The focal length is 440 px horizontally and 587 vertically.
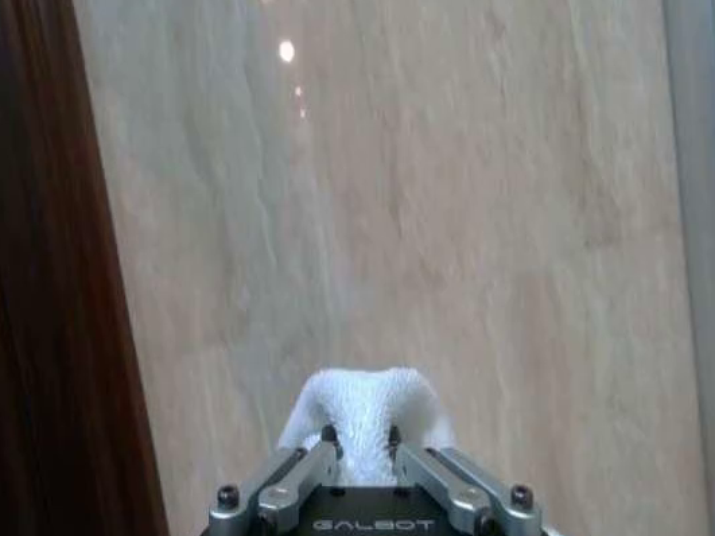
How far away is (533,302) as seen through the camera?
0.416m

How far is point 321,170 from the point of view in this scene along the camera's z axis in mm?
411

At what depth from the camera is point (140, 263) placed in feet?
1.354

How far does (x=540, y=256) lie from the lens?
16.30 inches

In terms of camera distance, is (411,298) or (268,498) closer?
(268,498)

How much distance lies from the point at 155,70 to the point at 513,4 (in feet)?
1.086

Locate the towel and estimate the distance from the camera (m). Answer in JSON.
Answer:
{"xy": [360, 400], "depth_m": 0.193}

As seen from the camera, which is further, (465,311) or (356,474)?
(465,311)

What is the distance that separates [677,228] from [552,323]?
0.410ft

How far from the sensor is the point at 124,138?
0.408 meters

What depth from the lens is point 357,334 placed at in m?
0.415

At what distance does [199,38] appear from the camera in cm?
40.6

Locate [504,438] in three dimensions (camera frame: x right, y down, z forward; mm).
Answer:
(140, 122, 418)

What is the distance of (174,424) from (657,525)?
47.4 centimetres

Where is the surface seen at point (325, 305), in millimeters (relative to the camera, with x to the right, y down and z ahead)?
(-31, 27, 415)

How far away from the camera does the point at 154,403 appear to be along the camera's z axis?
0.420 metres

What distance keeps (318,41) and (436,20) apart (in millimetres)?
108

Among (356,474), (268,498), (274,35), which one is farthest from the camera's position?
(274,35)
